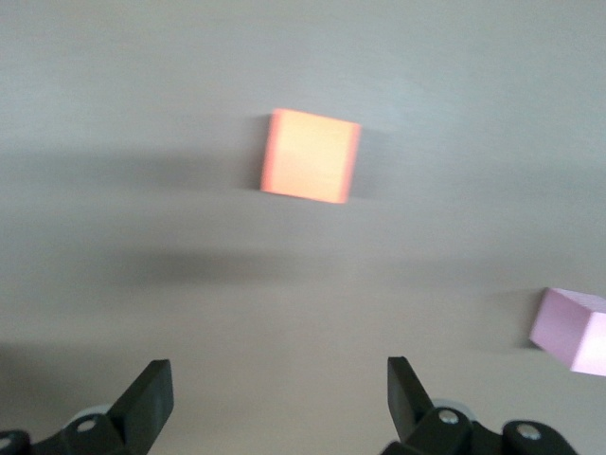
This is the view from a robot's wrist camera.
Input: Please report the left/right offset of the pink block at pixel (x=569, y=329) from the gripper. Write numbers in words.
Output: right: twenty-seven centimetres
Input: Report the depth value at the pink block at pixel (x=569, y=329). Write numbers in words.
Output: thirty-five centimetres
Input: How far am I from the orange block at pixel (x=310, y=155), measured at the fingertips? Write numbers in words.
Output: sixteen centimetres
